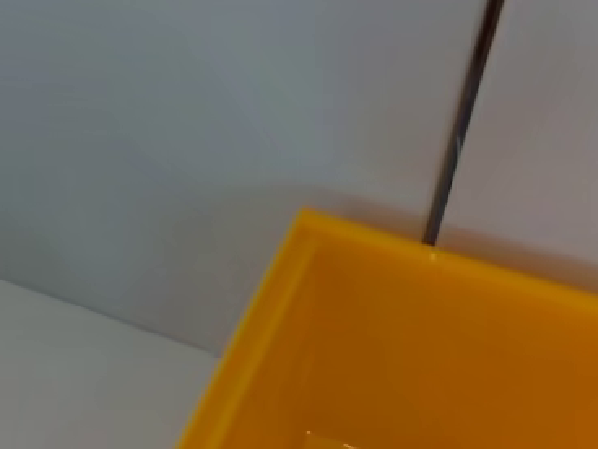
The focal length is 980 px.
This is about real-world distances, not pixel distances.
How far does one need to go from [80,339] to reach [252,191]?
0.413 ft

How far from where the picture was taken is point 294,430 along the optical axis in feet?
1.254

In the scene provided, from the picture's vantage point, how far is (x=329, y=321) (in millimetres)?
359

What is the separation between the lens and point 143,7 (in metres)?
0.324

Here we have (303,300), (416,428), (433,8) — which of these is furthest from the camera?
(416,428)

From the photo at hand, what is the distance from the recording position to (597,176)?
1.037 ft

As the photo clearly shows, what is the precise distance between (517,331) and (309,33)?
0.394 feet

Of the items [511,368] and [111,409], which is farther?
[111,409]

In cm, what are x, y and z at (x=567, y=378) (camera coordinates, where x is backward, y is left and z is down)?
(-34.0, -9.0, 5.2)

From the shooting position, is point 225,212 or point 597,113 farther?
point 225,212

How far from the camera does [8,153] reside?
0.393 meters

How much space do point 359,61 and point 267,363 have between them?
9.9 centimetres

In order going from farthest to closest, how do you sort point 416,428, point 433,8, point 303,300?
point 416,428
point 303,300
point 433,8

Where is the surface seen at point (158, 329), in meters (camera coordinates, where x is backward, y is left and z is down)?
(-0.439, 0.063, 0.047)

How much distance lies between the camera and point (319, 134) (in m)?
0.336

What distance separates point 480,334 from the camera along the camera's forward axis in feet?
1.119

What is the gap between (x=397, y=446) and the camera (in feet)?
1.299

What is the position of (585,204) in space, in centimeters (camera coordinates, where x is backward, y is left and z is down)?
(-32.4, -9.1, -0.6)

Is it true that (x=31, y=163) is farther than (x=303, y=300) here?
Yes

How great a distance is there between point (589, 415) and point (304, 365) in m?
0.100

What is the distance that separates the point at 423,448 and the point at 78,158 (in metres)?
0.176

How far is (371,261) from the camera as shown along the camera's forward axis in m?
0.335

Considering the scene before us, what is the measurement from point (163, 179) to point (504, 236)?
128 mm
